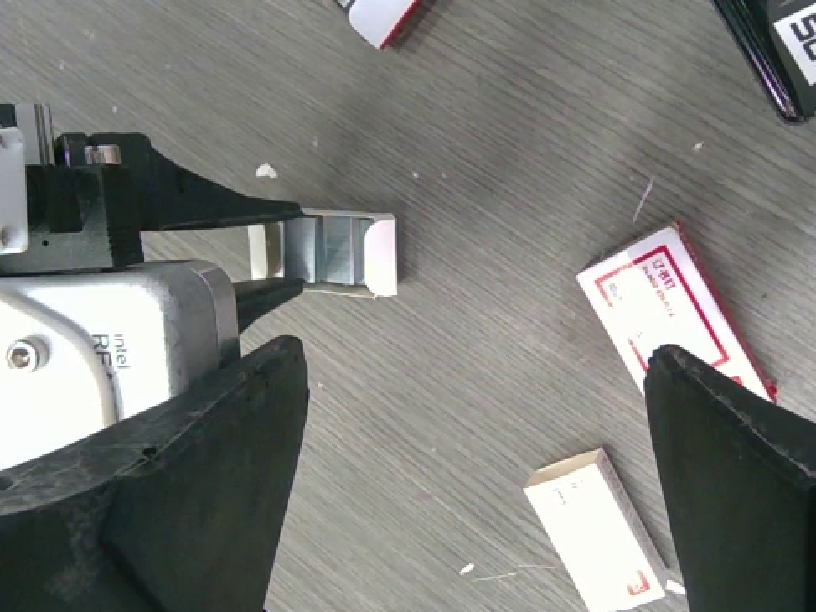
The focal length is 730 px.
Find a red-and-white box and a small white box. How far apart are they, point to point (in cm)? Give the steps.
Red-and-white box: pixel (650, 294), depth ≈ 23.4 cm
Small white box: pixel (577, 495), depth ≈ 25.8 cm
Difference in the image plane ≈ 7.5 cm
Depth difference = 25.8 - 23.4 = 2.4 cm
Total distance = sqrt(difference in the image plane^2 + depth difference^2) = sqrt(7.5^2 + 2.4^2) = 7.9 cm
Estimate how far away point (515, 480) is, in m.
0.285
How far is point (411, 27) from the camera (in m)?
0.262
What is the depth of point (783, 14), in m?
0.183
